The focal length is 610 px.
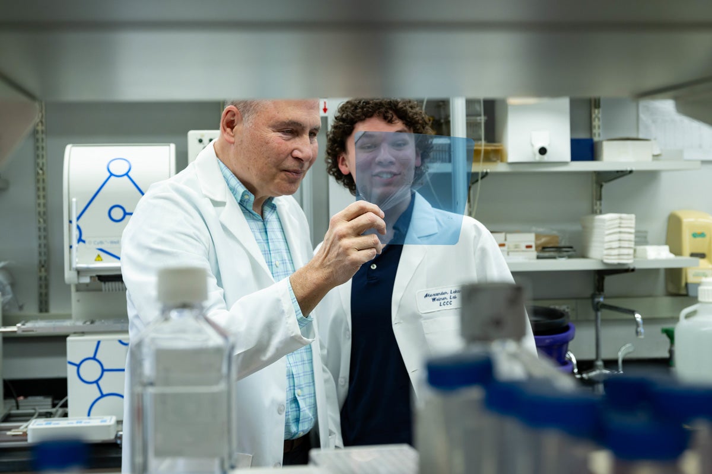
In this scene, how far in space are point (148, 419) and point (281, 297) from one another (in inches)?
25.6

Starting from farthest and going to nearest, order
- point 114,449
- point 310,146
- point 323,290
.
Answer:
1. point 114,449
2. point 310,146
3. point 323,290

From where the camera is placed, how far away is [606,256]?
118 inches

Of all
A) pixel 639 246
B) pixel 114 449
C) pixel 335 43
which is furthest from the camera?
pixel 639 246

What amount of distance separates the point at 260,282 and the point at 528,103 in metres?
2.09

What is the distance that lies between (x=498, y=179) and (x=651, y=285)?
3.59 feet

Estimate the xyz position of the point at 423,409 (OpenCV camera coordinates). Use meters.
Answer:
(0.05, 0.14, 0.48)

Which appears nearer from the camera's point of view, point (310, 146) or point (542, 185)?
point (310, 146)

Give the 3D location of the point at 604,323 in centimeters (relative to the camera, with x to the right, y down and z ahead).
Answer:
(142, 49, 349)

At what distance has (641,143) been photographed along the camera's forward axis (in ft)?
10.2

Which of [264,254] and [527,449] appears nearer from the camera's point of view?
[527,449]

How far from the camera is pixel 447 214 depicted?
56.9 inches

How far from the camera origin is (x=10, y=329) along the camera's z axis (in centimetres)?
249

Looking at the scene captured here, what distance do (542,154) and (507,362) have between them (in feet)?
8.60

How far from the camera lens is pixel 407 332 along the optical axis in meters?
1.63

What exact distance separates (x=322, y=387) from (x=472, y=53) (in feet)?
3.53

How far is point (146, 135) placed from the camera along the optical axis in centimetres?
342

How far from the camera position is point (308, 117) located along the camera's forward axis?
154 cm

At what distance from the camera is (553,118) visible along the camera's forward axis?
10.0 feet

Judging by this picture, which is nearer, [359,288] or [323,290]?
[323,290]

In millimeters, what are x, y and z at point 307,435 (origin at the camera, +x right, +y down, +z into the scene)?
(-123, 505, 1548)

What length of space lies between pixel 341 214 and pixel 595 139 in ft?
8.39

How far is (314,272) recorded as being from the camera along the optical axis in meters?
1.21
